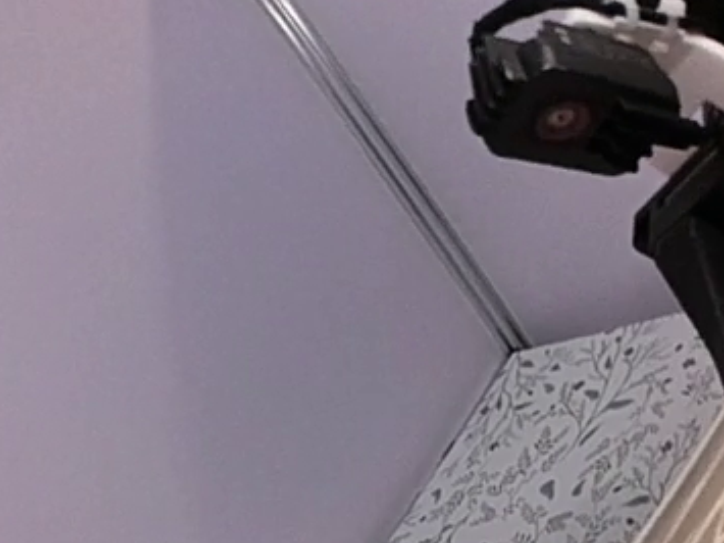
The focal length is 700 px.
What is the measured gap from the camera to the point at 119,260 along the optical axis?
0.696 m

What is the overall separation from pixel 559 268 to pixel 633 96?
31.34 inches

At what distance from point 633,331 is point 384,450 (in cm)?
34.8

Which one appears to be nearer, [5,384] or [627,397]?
[5,384]

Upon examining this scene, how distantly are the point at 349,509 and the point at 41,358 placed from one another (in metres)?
0.393

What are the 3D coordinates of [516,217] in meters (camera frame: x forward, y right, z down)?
(0.930, 0.210, -0.074)

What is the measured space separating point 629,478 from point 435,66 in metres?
0.550

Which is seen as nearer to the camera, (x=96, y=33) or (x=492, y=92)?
(x=492, y=92)

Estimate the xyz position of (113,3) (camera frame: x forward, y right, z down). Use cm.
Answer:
(76.9, -30.2, -32.7)

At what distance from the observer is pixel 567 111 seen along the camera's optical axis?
0.172 meters

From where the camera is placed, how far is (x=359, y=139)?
968 mm

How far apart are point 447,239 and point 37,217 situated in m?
0.570

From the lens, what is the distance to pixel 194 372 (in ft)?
2.348

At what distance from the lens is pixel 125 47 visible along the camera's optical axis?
2.517 feet

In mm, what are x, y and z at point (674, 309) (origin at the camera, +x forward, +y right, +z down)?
(866, 417, 47)

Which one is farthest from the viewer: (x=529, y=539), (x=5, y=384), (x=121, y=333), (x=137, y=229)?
(x=137, y=229)

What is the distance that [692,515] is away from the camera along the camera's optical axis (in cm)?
12.1

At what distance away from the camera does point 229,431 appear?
0.721 meters

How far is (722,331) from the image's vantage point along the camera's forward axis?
17.6 centimetres

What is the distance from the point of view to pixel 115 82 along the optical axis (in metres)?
0.747

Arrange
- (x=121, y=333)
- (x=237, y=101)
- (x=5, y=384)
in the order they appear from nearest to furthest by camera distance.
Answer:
(x=5, y=384) < (x=121, y=333) < (x=237, y=101)

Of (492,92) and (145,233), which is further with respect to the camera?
(145,233)

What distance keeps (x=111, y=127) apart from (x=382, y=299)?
407mm
